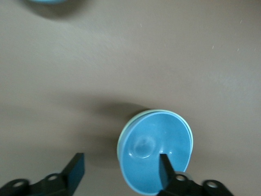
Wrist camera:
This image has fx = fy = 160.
Query: Is the pale sage-green matte bowl seen at (132,119) on the gripper's right or left side?
Result: Right.
Query: How far back from the lens is the pale sage-green matte bowl seen at (132,119) in centimeters? Round it.
Result: Around 25 centimeters.
Query: Looking through the gripper camera, what's the vertical distance between the gripper's aim line and the pale sage-green matte bowl seen at (132,119) in centimeters? Round it.
Result: Up: 2 centimeters.
